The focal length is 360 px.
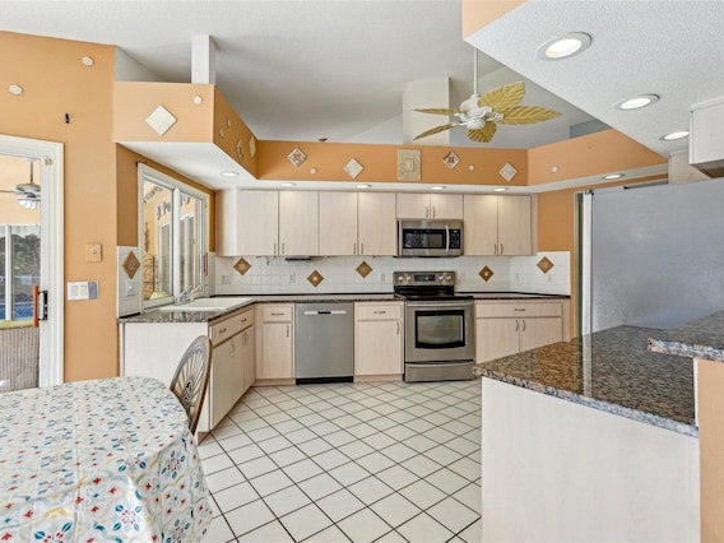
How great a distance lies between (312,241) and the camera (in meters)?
4.05

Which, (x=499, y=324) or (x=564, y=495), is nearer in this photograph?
(x=564, y=495)

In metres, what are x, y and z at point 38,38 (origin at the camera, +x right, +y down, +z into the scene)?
(-2.11, -1.52, 2.34)

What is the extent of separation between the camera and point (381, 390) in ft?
11.9

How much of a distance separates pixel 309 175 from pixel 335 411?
2281 millimetres

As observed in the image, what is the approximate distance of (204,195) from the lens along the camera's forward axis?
387cm

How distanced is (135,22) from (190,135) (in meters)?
0.75

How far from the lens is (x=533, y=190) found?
4151mm

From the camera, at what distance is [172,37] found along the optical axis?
8.33 feet

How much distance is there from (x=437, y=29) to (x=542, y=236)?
9.01ft

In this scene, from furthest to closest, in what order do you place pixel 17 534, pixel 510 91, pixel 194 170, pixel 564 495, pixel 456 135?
pixel 456 135 → pixel 194 170 → pixel 510 91 → pixel 564 495 → pixel 17 534

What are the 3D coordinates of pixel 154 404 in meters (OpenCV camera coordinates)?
(-0.79, 0.51, 1.37)

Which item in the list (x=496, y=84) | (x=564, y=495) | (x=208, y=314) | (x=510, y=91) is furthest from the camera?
(x=496, y=84)

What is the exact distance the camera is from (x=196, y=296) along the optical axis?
12.2 feet

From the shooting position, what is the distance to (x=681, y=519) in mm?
940

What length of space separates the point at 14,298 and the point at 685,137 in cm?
421

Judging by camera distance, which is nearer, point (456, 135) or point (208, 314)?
point (208, 314)

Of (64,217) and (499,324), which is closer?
(64,217)

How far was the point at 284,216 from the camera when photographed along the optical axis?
13.2 ft

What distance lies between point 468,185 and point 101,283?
343 cm

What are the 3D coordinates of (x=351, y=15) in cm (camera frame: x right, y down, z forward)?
(-7, -173, 242)

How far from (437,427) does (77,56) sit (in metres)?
3.69

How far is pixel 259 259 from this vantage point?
4.30 meters
